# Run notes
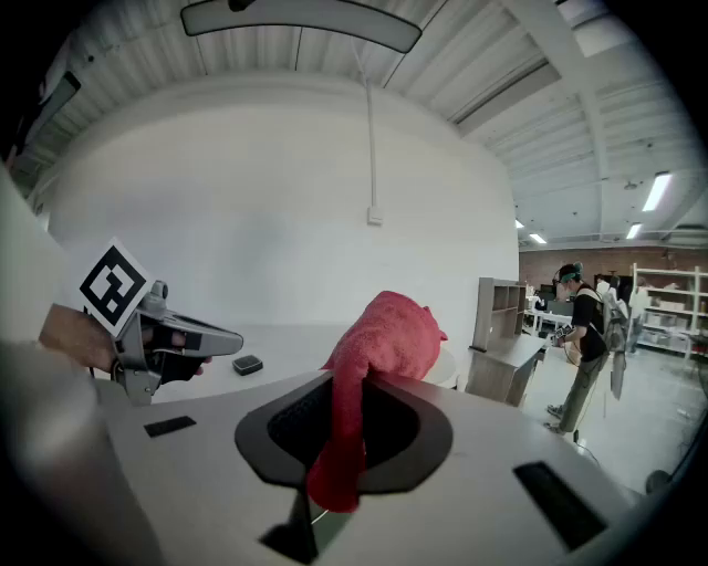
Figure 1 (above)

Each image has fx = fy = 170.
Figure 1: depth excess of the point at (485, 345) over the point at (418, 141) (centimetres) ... 18.5
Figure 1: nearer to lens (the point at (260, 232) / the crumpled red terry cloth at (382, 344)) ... crumpled red terry cloth at (382, 344)
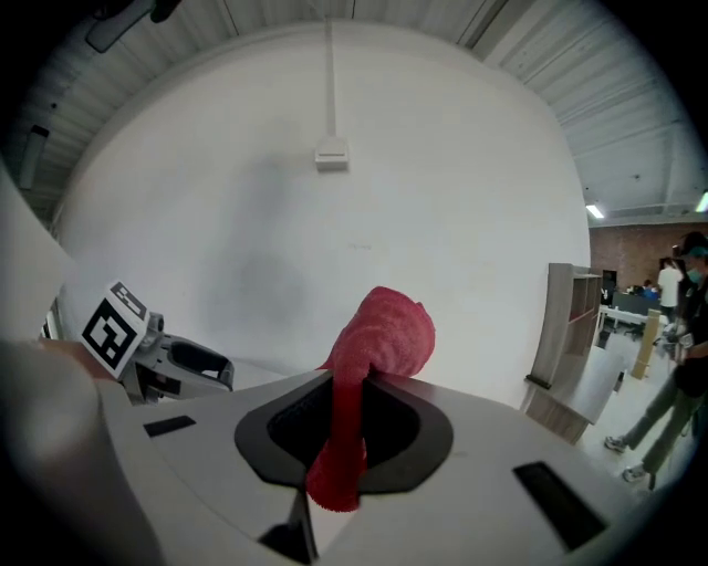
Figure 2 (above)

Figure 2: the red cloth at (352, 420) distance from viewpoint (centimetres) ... 8.7
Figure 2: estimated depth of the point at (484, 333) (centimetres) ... 50.2
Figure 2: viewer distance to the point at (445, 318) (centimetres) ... 48.1
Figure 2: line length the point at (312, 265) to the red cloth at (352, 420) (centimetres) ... 38.8
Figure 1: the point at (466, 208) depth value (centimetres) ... 107.7
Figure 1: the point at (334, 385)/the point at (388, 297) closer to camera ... point at (334, 385)
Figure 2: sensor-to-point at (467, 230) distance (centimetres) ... 45.4
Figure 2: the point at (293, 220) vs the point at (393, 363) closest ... point at (393, 363)
